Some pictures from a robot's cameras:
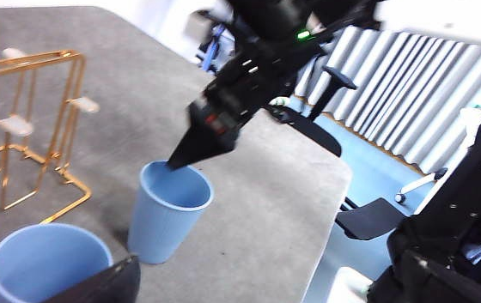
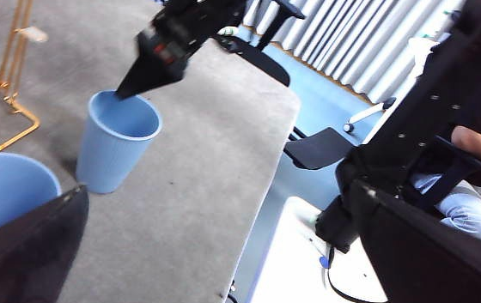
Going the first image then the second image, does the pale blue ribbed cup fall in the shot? no
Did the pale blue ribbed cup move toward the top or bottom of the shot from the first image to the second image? top
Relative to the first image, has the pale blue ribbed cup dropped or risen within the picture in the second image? risen
